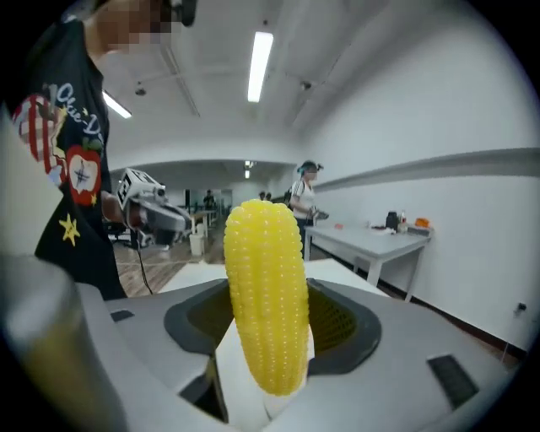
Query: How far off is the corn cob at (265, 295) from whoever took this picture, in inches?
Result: 2.8 inches
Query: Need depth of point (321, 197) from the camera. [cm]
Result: 268.9 centimetres
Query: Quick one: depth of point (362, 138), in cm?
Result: 142.0 centimetres
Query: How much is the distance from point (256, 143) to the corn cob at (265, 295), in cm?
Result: 353.0 centimetres
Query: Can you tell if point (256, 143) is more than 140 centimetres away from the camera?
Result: Yes
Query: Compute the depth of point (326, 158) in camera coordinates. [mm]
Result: 2292 millimetres
